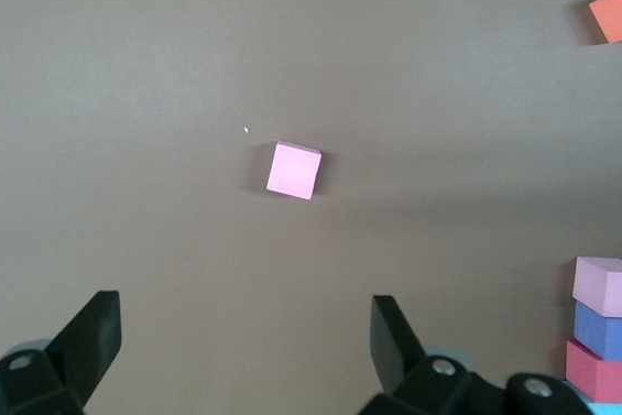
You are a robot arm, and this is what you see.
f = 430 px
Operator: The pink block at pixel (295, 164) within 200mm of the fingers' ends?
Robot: no
